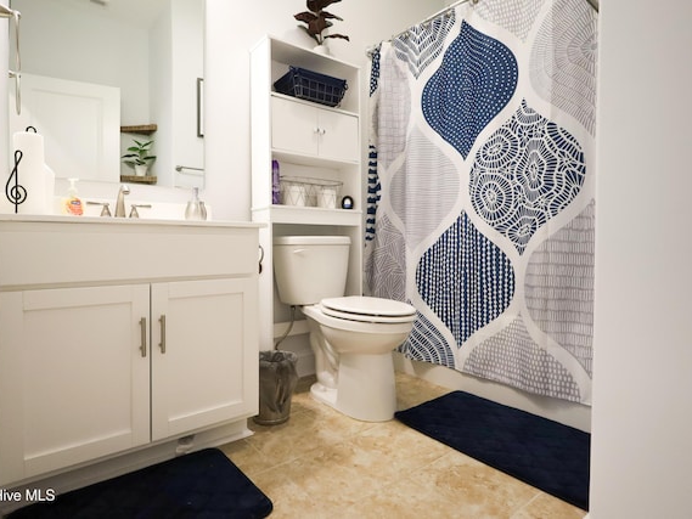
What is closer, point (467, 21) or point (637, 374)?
point (637, 374)

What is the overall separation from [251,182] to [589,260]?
60.6 inches

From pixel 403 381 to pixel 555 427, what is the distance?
769mm

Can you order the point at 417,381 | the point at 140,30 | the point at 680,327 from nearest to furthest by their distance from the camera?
the point at 680,327
the point at 140,30
the point at 417,381

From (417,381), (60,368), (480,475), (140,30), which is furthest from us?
(417,381)

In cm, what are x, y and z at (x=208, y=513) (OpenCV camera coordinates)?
(-37, 69, 108)

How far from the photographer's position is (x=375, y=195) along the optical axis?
2.36 m

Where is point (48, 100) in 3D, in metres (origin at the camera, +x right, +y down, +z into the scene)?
(-1.13, -0.61, 1.50)

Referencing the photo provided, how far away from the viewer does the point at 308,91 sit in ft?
6.57

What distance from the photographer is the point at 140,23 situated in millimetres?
1697

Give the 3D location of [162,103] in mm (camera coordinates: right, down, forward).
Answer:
(-810, -686, 1753)

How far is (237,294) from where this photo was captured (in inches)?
54.6

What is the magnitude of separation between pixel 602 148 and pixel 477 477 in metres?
1.05

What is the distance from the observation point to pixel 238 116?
2.01 metres

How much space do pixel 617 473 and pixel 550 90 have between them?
1.41 metres

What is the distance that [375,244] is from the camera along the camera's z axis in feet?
7.79

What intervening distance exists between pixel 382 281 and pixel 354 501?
1302 mm

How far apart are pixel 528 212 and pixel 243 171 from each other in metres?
1.34

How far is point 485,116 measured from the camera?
184 centimetres

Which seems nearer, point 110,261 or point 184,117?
point 110,261

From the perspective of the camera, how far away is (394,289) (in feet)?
7.44

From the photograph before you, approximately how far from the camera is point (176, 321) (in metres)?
1.25

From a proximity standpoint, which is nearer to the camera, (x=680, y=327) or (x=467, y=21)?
(x=680, y=327)
